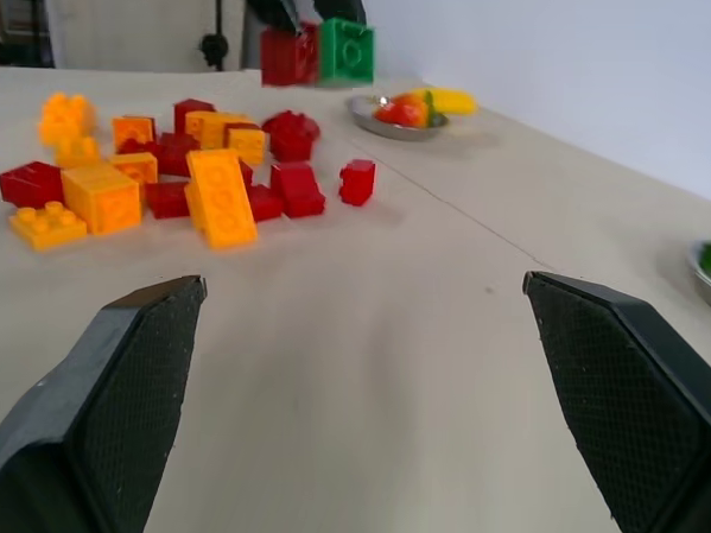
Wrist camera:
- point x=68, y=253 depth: 28.1 cm
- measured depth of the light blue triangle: not in this picture
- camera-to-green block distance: 28.1 cm
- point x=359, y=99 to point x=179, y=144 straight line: 32.4 cm
